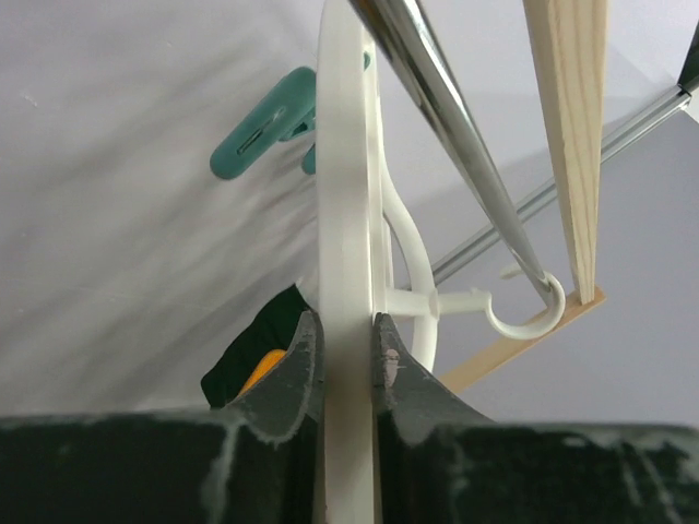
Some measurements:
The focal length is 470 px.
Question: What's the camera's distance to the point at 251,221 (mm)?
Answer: 492

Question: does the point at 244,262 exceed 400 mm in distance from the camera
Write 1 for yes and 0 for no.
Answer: 1

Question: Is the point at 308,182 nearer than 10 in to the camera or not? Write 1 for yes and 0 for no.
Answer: 0

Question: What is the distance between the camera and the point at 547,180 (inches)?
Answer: 30.9

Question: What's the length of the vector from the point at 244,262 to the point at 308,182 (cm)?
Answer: 12.6

